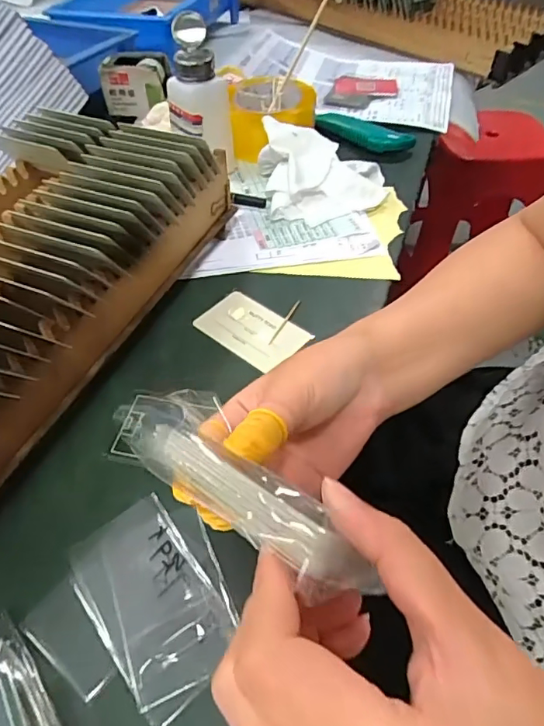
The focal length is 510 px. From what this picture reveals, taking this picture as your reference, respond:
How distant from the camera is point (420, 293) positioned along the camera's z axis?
0.351 meters

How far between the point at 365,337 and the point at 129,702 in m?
0.223

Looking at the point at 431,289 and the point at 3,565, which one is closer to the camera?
the point at 3,565

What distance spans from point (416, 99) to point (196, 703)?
2.323 feet

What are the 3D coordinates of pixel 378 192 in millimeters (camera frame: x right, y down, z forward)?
(109, -176, 521)

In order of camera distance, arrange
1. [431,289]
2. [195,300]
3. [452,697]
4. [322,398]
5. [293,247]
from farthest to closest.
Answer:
[293,247] → [195,300] → [431,289] → [322,398] → [452,697]

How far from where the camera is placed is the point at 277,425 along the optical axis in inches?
9.60

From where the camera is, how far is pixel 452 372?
33.6 cm

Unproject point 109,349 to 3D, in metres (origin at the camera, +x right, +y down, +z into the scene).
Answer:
(-0.118, -0.011, 0.369)

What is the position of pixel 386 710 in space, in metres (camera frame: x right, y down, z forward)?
(0.027, 0.084, 0.131)

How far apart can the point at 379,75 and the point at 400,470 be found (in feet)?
1.906

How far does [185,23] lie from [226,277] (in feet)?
0.813

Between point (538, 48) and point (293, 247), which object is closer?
point (293, 247)

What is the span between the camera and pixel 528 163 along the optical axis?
117.2cm

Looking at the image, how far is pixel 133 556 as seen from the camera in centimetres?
30.0

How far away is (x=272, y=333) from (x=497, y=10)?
28.61 inches

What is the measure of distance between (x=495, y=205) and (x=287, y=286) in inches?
41.73

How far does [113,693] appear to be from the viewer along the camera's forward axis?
0.259 m

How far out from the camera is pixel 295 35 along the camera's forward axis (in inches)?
31.26

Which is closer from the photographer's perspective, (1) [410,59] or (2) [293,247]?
(2) [293,247]

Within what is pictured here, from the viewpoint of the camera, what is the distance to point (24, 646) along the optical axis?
0.263 meters

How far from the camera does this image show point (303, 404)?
263mm

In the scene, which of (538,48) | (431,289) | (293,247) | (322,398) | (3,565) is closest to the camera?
(322,398)
